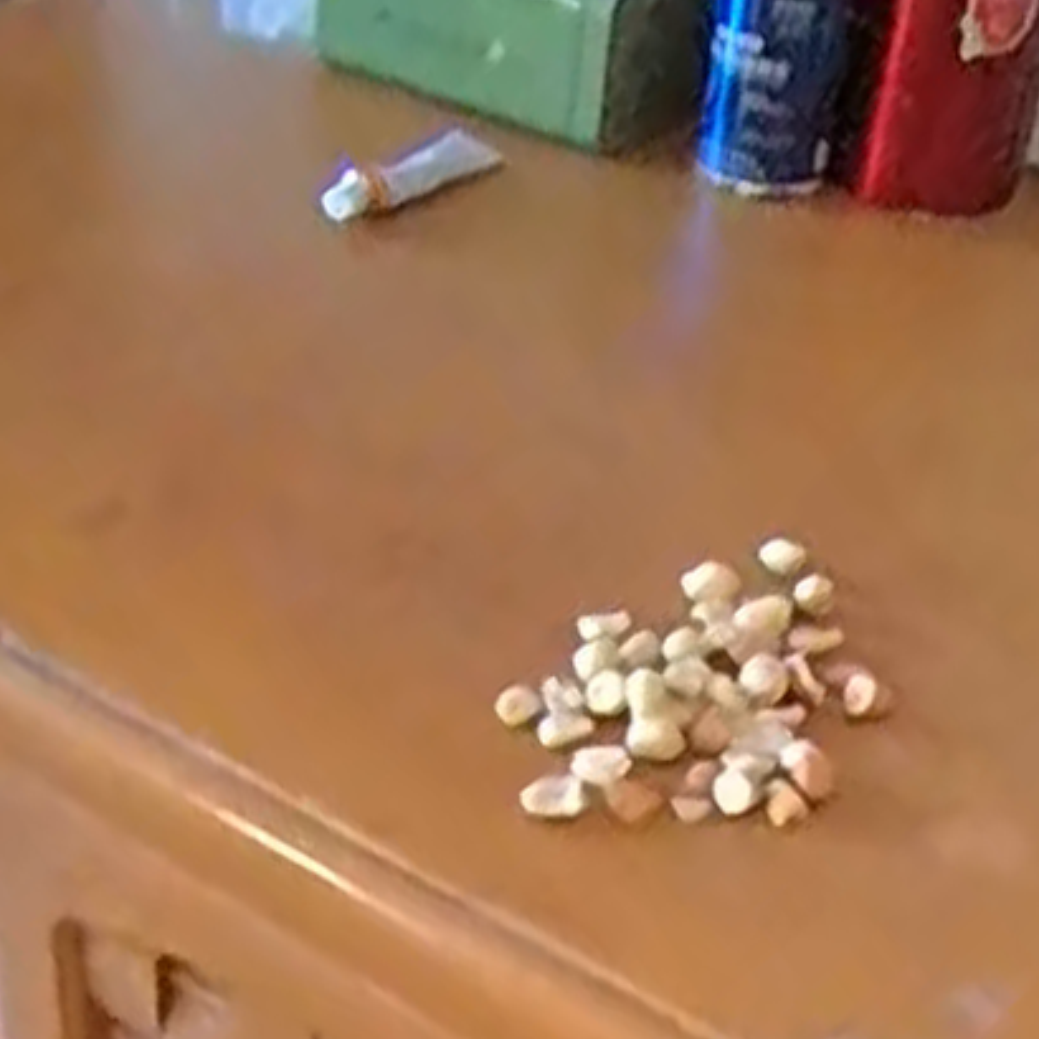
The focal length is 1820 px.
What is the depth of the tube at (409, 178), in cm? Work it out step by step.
Edge pixels: (318, 209), (495, 148)
True size: about 7.0 cm
Apparent size = sqrt((495 - 318)^2 + (209 - 148)^2) = 187 px
Depth = focal length * true size / apparent size = 1820 * 7.0 / 187 = 68.1 cm
